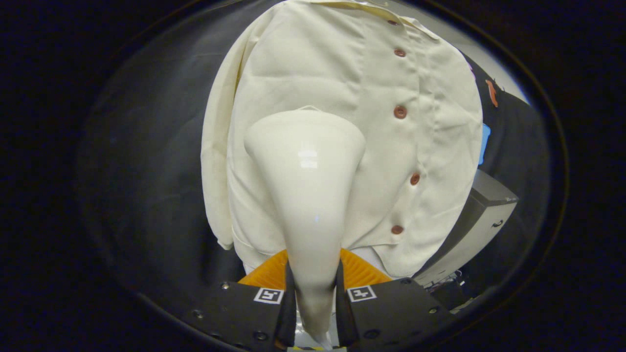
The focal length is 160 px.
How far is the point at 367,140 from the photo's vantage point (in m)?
0.136

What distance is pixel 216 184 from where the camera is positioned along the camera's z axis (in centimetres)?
15.7

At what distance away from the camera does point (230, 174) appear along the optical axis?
0.467ft

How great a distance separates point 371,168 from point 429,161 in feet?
0.253

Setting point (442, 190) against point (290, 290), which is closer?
point (290, 290)

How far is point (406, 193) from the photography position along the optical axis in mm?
156

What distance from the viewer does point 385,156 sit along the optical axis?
14.0cm

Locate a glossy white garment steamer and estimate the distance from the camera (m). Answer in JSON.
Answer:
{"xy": [307, 181], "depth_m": 0.098}

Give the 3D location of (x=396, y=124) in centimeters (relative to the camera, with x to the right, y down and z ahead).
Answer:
(7.6, -6.2, 13.0)

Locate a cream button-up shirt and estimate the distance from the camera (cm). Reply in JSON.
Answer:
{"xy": [313, 73], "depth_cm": 10.9}

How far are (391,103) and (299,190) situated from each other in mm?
126

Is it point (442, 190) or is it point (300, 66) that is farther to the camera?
point (442, 190)

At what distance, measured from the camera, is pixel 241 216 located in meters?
0.156

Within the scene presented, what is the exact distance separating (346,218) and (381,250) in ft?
0.263

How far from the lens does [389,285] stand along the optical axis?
0.061m

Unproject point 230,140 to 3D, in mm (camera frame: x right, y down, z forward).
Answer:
(-86, -45, 134)

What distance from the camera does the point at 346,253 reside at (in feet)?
0.397

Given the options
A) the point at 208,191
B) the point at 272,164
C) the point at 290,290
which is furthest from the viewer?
the point at 208,191

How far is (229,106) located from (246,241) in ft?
0.599
